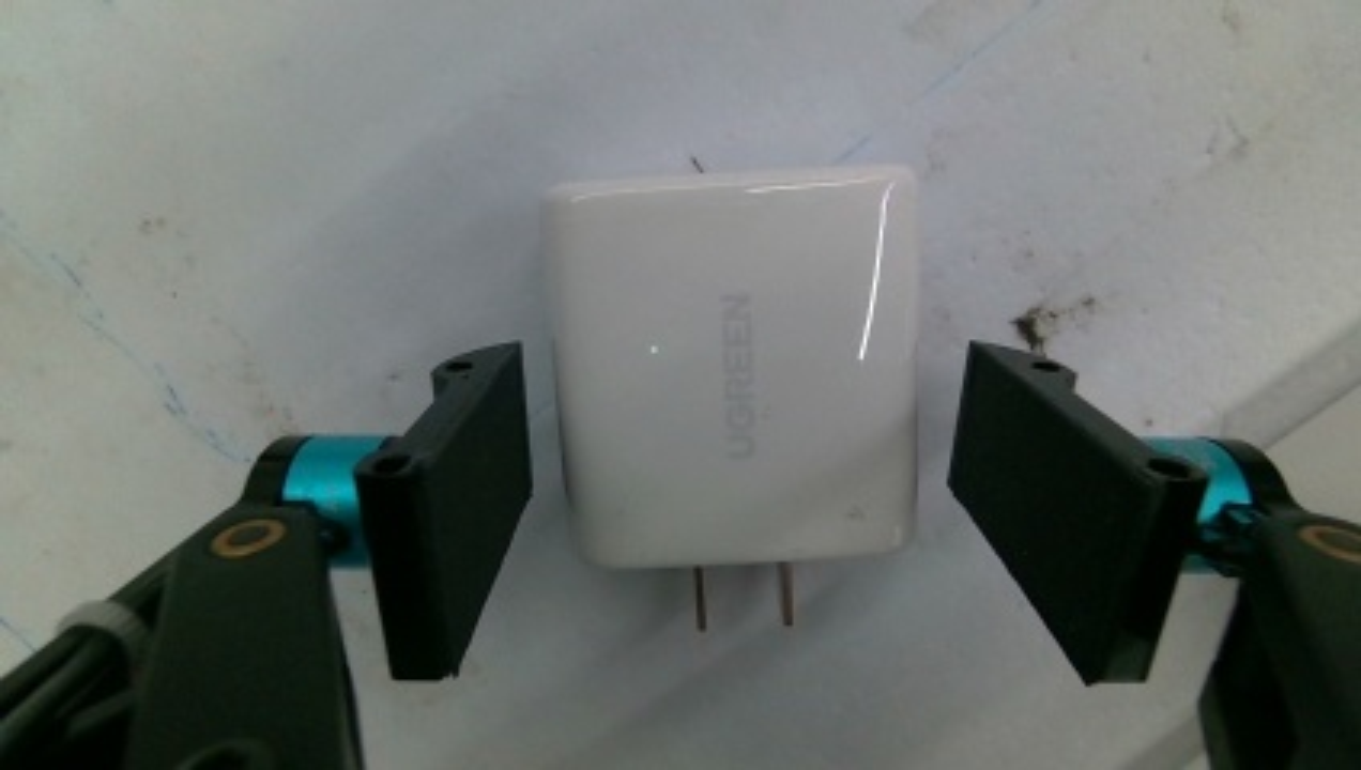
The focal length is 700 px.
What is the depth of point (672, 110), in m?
0.105
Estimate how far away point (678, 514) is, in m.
0.091
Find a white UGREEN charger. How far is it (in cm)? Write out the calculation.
Location: (733, 277)
Edge pixels: (728, 173), (747, 564)
Size in the image = √((747 - 728)² + (564 - 173)²) = 391 px
Real size ≈ 5.0 cm
Depth = focal length · real size / size in the image = 700 · 5.0 / 391 = 9.0 cm
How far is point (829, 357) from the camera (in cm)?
8.7
